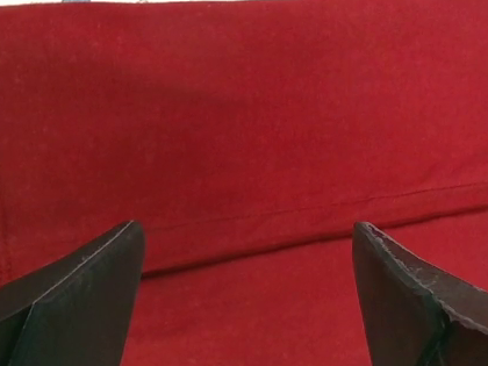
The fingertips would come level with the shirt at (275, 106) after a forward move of eight centimetres.
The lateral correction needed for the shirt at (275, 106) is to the right.
